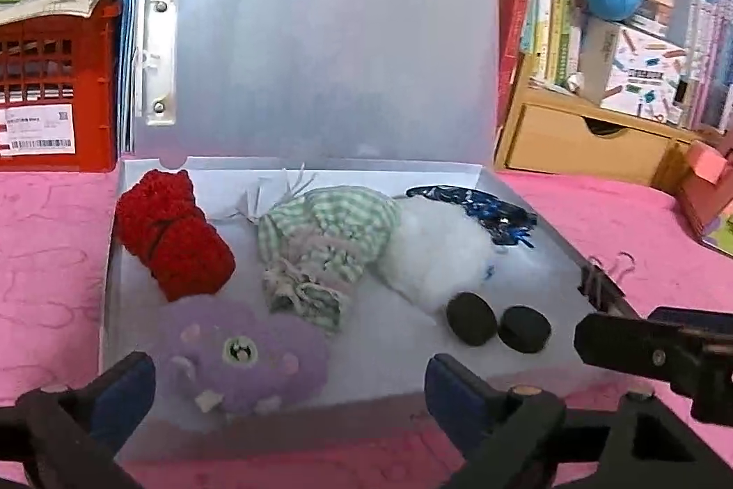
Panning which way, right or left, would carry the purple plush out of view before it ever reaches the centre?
Right.
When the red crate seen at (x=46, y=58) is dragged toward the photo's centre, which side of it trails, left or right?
Left.
